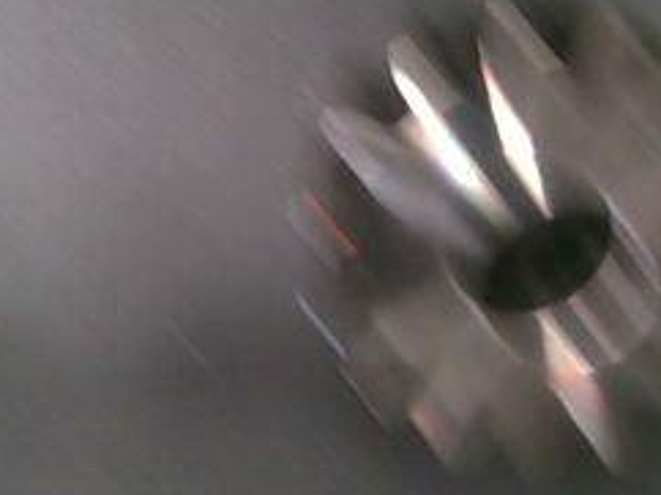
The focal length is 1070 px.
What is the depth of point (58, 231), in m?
0.115
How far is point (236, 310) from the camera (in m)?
0.117
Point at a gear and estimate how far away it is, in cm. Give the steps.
Pixel: (550, 242)
Opposite edges: (423, 439), (644, 33)
Apparent span = √((644 - 423)² + (439 - 33)²) = 462 px
Real span ≈ 5.1 cm
Depth = focal length · real span / apparent span = 1070 · 5.1 / 462 = 11.8 cm
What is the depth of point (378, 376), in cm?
12.0
